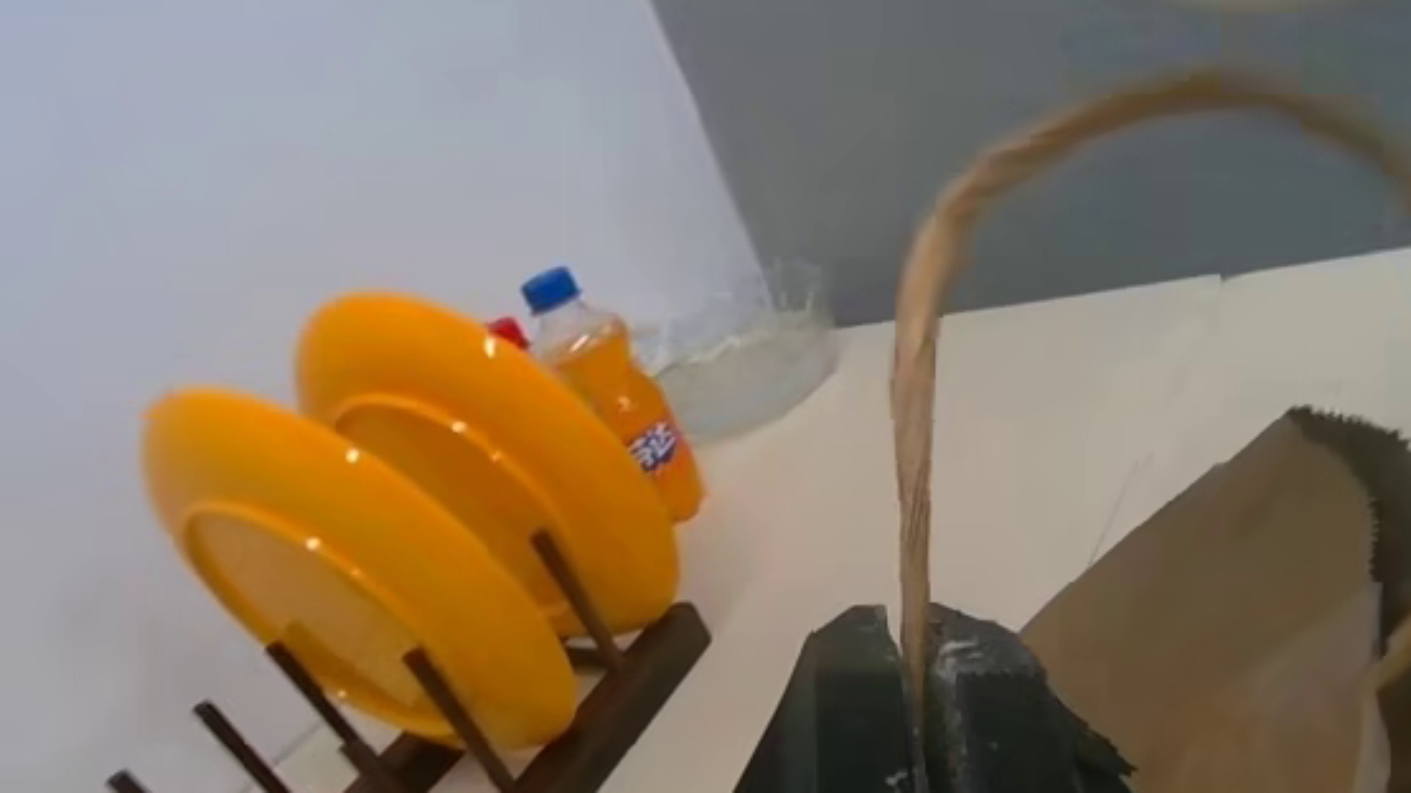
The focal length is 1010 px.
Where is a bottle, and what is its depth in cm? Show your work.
Pixel: (578, 339)
Endpoints: (531, 281), (700, 481)
Apparent size = sqrt((700 - 531)^2 + (481 - 281)^2) = 262 px
Actual size ≈ 14.1 cm
Depth = focal length * actual size / apparent size = 1010 * 14.1 / 262 = 54.4 cm
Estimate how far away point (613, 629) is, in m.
0.438
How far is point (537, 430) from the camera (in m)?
0.367
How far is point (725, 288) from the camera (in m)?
0.799
